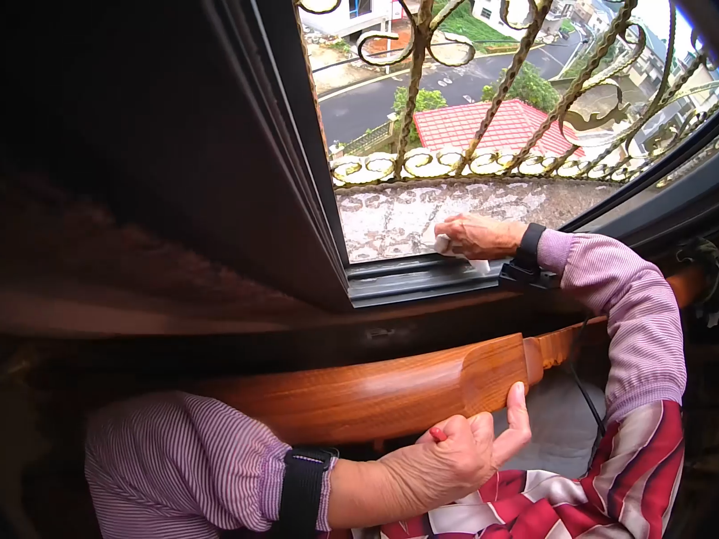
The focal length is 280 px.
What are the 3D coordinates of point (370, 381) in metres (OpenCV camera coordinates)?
(0.008, 0.073, 0.170)

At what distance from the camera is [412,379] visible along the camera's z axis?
168 millimetres

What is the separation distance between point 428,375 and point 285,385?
97 mm

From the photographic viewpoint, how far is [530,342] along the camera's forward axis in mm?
212

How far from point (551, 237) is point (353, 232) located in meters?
0.324

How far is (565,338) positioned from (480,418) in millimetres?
228

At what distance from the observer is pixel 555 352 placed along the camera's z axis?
278 mm

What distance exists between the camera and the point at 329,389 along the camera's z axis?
0.167 m

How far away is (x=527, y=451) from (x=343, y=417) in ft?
2.290

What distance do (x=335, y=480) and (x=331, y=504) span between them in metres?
0.016

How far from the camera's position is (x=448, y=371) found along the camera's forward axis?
0.168 meters

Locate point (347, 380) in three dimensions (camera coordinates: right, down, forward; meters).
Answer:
(-0.008, 0.073, 0.171)

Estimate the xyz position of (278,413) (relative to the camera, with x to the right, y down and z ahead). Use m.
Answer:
(-0.053, 0.095, 0.159)

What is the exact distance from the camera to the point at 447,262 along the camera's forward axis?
475mm

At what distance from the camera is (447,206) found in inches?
19.53

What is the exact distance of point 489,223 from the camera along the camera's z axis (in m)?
0.333

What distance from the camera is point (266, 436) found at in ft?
0.445

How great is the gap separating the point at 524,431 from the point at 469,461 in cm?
5.8
